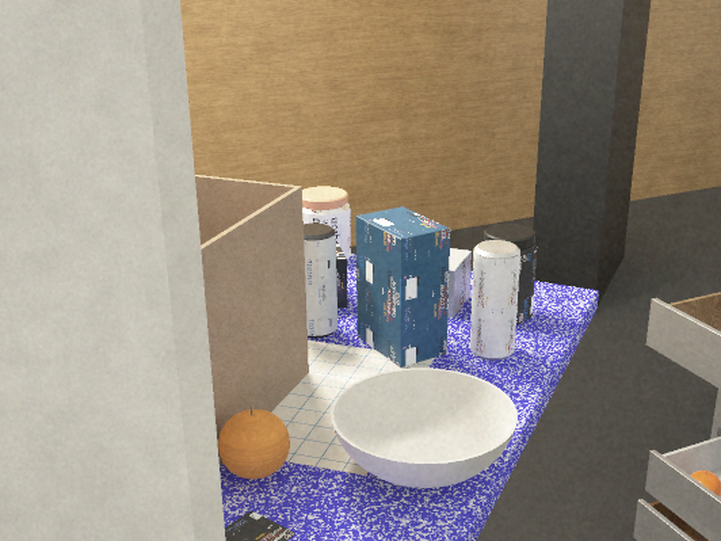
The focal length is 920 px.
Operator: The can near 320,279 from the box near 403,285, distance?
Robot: 127 millimeters
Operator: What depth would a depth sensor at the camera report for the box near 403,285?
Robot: 1024 millimeters
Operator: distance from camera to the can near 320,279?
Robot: 1107 millimeters
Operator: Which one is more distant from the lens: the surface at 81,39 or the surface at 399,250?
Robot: the surface at 399,250
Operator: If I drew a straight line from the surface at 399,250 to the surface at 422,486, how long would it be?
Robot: 294 millimeters
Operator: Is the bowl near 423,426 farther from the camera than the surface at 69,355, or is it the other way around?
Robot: the bowl near 423,426
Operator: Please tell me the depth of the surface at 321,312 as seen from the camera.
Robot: 1123 millimeters
